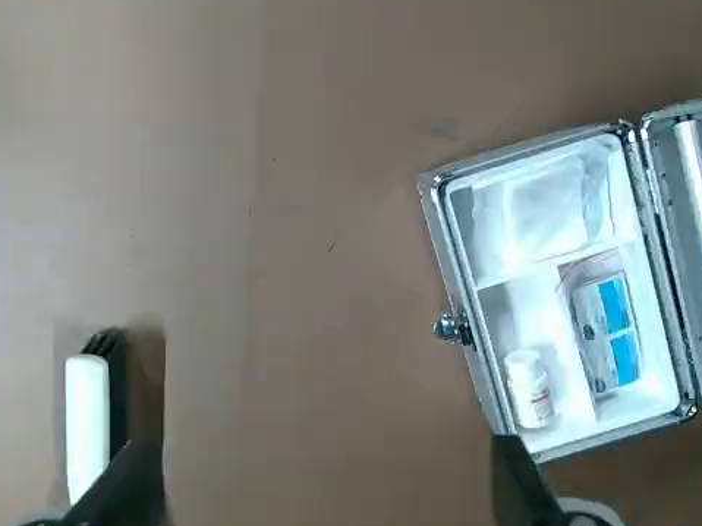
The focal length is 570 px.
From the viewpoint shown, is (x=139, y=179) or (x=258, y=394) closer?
(x=139, y=179)

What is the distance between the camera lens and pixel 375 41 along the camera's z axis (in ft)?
1.71

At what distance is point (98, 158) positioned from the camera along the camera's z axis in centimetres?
53.8

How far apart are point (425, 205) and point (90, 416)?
0.36 metres

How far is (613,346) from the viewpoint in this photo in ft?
1.56

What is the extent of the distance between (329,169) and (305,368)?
0.20m

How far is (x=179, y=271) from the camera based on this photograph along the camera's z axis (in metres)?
0.56

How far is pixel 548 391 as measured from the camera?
469mm

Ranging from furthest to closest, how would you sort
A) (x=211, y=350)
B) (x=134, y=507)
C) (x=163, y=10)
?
(x=211, y=350) → (x=163, y=10) → (x=134, y=507)

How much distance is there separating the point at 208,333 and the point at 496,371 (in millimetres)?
281

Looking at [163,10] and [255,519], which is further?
[255,519]

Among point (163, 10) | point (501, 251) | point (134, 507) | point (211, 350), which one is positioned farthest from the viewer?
point (211, 350)

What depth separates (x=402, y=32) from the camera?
519 mm

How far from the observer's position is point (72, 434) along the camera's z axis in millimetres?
531

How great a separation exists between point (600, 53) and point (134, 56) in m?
0.44

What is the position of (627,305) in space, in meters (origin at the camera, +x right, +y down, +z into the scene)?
(0.232, 0.035, 0.470)

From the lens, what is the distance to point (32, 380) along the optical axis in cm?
57.4

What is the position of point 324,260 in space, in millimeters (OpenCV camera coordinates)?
(-25, -3, 555)

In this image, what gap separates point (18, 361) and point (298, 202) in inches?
12.66

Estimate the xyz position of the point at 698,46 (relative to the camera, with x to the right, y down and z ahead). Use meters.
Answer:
(0.330, -0.206, 0.521)

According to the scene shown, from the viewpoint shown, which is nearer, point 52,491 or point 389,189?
point 389,189

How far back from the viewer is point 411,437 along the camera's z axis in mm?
585

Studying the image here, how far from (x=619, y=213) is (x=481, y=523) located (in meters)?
0.36
